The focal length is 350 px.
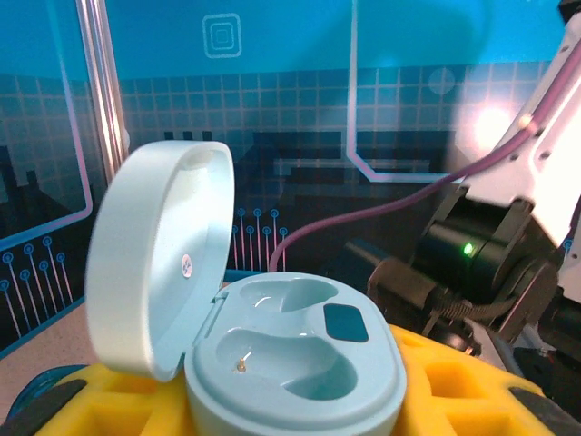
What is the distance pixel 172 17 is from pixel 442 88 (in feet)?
1.691

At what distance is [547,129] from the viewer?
0.234 meters

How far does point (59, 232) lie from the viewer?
2.124 ft

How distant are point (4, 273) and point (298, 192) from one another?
515mm

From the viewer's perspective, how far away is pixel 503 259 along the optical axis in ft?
0.697

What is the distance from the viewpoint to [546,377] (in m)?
0.428

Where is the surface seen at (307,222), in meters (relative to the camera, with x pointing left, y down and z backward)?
(-0.035, 0.011, -0.736)

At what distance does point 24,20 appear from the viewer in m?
0.569

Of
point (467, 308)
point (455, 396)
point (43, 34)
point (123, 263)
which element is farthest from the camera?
point (43, 34)

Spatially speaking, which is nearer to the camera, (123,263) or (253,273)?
(123,263)

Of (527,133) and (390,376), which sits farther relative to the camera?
(527,133)

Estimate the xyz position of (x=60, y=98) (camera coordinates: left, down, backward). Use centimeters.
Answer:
(42.0, -21.7, -63.8)

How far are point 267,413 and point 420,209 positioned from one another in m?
0.682

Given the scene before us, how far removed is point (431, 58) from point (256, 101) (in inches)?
12.68

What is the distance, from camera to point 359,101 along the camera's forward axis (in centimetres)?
64.5

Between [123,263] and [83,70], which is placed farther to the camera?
[83,70]

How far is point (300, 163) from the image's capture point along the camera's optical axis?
702mm

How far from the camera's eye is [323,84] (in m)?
0.649

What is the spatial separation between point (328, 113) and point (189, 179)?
621 millimetres

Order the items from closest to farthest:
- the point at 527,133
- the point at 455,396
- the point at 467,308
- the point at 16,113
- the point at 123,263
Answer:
the point at 123,263 → the point at 455,396 → the point at 467,308 → the point at 527,133 → the point at 16,113

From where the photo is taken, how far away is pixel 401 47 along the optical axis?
605 millimetres

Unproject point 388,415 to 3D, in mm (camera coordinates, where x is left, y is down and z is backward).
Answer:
(-15, 30, -53)

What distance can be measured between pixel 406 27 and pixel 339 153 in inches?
9.44
